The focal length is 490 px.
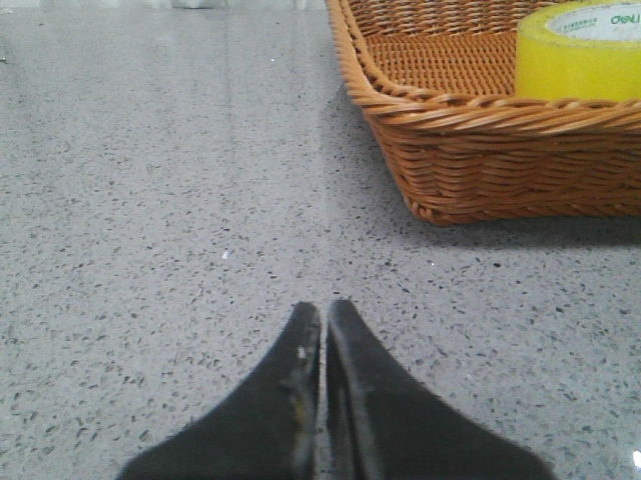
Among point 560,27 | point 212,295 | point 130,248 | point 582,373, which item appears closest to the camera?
point 582,373

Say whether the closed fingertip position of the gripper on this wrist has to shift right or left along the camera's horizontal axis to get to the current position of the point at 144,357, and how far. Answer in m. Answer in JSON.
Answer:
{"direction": "left", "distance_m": 0.059}

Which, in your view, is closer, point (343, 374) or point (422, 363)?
point (343, 374)

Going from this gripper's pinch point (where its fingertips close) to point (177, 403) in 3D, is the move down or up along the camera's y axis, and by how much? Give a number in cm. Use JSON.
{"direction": "down", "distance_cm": 2.4}

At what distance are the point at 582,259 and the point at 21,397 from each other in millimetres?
214

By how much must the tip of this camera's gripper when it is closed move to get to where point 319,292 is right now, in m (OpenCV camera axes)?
(0.000, -0.005, 0.077)

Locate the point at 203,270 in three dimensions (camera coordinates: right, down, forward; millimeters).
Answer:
(-48, 21, 204)

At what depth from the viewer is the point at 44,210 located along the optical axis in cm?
23.9

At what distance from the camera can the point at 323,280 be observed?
199 mm

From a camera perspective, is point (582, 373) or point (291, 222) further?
point (291, 222)

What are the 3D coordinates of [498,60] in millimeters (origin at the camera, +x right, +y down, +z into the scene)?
(140, -126, 393)

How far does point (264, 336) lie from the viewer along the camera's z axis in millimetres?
175

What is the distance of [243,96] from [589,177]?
243 millimetres

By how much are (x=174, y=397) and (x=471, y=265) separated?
0.125m

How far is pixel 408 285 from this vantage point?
0.645ft

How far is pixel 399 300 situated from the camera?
0.189 metres

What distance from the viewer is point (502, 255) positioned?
0.212 metres

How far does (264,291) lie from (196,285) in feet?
0.090

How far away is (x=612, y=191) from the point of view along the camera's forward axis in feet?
0.690

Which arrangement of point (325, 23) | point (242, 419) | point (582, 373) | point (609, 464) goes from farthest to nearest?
point (325, 23) > point (582, 373) > point (609, 464) > point (242, 419)

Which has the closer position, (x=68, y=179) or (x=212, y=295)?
(x=212, y=295)

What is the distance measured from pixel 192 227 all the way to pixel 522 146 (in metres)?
0.144

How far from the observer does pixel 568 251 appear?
0.214 m

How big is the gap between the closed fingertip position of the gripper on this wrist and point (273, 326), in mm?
65

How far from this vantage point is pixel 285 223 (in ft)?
0.755

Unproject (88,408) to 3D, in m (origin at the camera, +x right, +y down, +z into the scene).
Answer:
(-0.071, 0.058, 0.152)

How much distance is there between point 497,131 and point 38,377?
0.565ft
